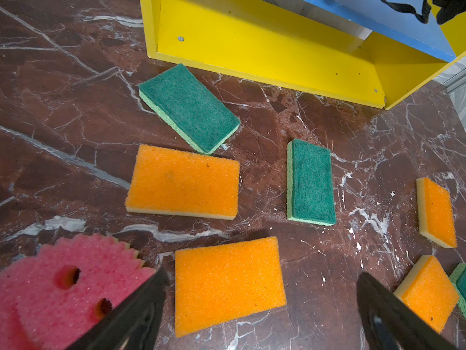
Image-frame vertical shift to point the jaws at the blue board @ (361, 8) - up
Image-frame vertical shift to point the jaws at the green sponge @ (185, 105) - up
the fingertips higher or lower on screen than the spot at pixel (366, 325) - higher
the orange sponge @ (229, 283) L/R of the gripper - left
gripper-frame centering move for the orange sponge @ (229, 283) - 0.031 m left / 0.106 m down
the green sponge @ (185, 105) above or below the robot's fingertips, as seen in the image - above
